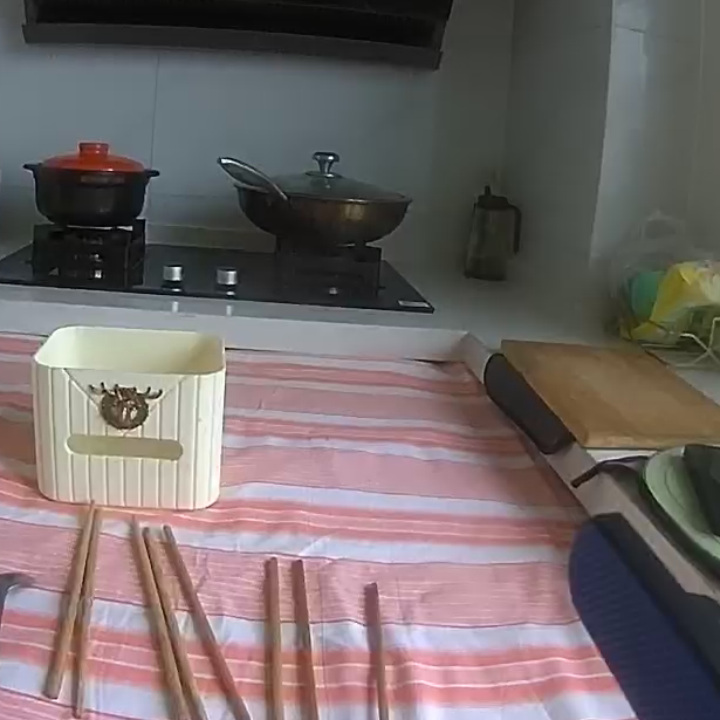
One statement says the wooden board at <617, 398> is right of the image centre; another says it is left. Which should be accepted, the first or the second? The first.
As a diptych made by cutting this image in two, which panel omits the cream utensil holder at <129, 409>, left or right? Right.
